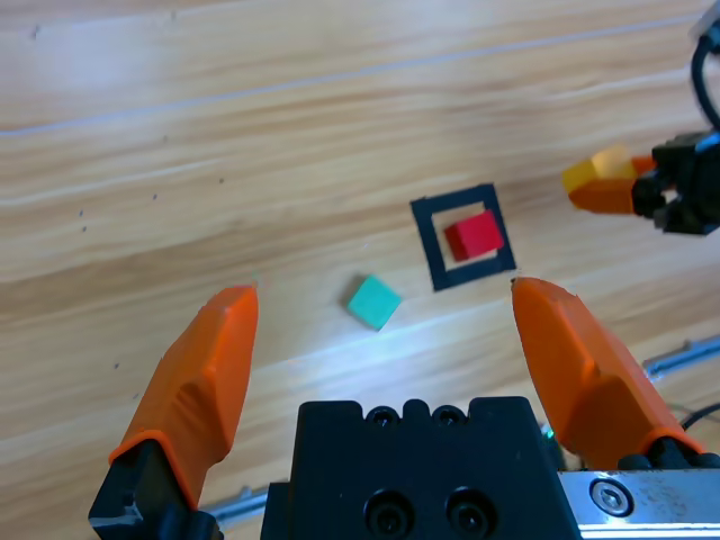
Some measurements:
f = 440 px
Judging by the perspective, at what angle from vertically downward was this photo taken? 11 deg
